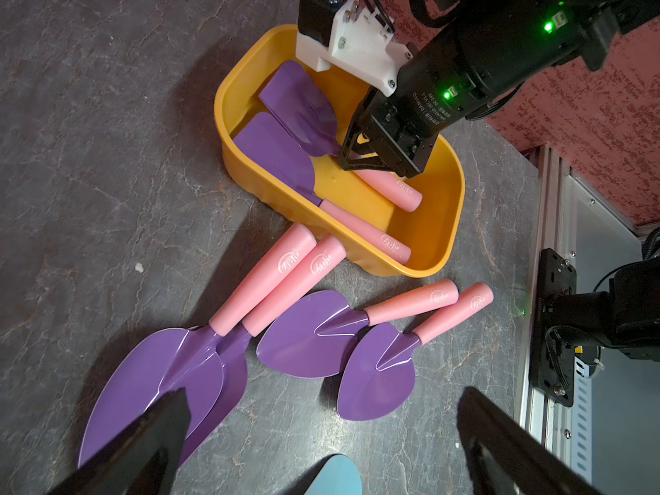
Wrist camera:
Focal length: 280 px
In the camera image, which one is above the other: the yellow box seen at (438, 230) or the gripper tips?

The yellow box seen at (438, 230)

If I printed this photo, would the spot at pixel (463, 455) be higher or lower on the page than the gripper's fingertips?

Lower

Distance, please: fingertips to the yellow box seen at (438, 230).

Approximately 24.3 centimetres

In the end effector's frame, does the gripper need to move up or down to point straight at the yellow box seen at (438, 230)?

Down

